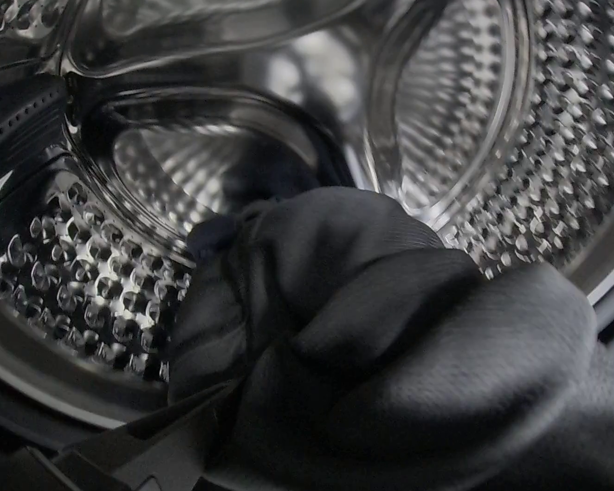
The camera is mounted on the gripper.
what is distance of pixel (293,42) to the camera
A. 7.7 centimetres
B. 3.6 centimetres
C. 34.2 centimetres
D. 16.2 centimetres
D.
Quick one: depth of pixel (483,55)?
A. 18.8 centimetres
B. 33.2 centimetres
A.
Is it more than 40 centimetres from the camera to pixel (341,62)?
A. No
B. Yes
A.
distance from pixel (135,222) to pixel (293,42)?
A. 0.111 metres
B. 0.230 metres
B.
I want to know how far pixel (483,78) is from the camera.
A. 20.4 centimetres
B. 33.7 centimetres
A.
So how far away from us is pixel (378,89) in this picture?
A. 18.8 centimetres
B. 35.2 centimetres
A.
